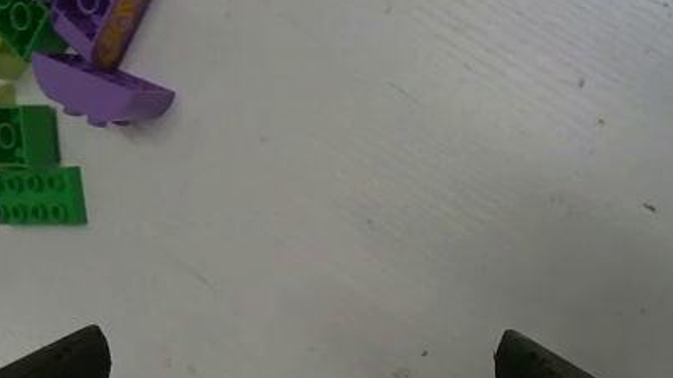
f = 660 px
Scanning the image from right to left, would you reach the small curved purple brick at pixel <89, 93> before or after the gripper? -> after
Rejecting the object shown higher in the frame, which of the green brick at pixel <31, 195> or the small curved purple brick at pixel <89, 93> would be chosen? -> the green brick
